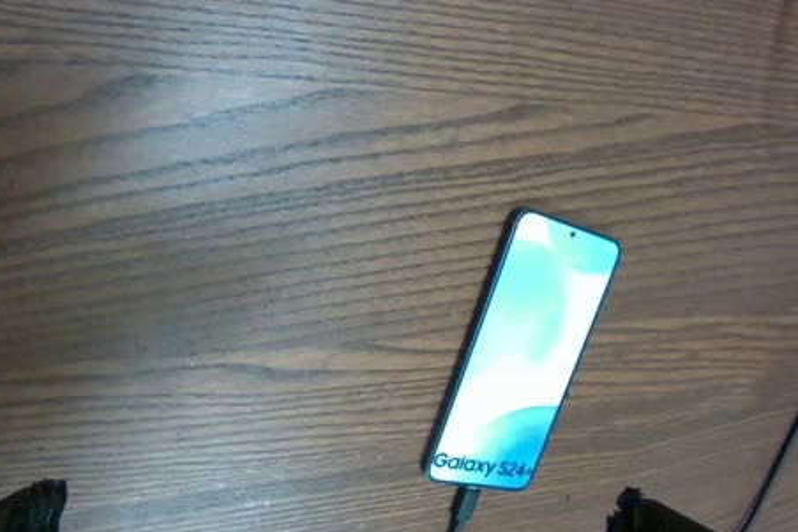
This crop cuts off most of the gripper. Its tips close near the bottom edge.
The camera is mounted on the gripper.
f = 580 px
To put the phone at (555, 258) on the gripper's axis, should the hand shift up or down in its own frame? down
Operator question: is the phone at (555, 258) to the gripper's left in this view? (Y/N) N
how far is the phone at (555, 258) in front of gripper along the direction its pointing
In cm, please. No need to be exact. about 22 cm
